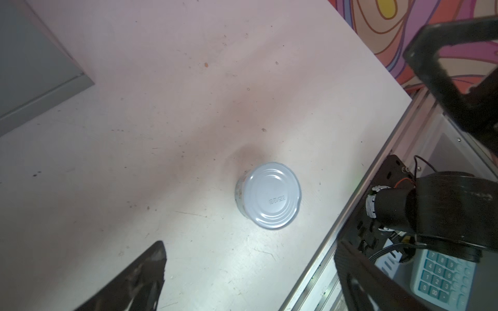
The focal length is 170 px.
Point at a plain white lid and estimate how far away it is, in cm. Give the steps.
Pixel: (268, 195)
Endpoints: (243, 198), (300, 192)
Size in the image = √((300 - 243)² + (198 - 192)²) = 57 px
Actual size ≈ 7.2 cm
Distance from the camera = focal length · actual size / size in the image = 170 · 7.2 / 57 = 21.5 cm
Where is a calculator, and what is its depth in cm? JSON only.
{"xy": [441, 274], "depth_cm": 29.2}
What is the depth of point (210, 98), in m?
0.276
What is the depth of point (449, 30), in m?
0.086
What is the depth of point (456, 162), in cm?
38.1
